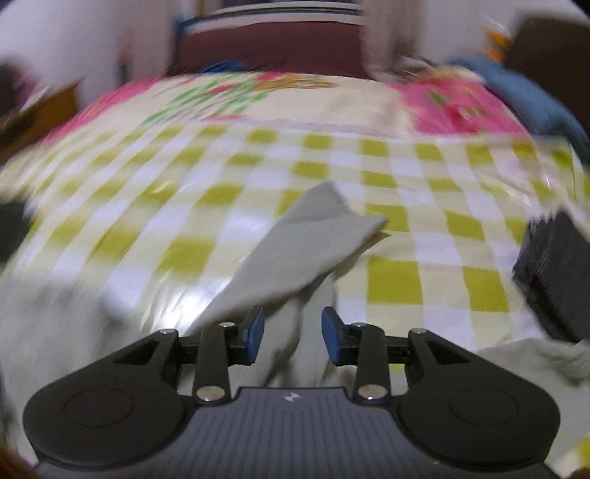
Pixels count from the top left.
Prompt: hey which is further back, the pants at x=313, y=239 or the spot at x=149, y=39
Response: The more distant is the spot at x=149, y=39.

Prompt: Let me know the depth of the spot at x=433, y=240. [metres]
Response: It's 0.293 m away.

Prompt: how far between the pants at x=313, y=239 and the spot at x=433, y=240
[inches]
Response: ~5.6 in

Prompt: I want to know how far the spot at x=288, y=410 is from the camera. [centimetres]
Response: About 5.1 cm from the camera.

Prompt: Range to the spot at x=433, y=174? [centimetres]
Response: Around 41.2 cm.

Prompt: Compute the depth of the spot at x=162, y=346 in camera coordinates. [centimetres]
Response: It's roughly 7.6 cm from the lens.

